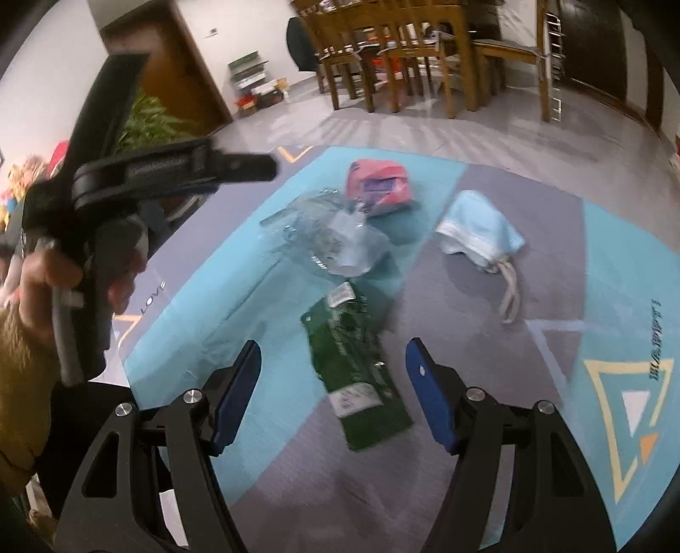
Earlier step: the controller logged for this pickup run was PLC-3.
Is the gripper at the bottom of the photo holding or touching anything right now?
No, its two jaws are open and not holding anything.

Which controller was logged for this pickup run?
The controller logged was PLC-3.

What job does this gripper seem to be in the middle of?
It seems to be picking up scattered items from the patterned surface.

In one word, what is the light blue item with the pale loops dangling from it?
Mask

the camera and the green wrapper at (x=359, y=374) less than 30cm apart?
Yep.

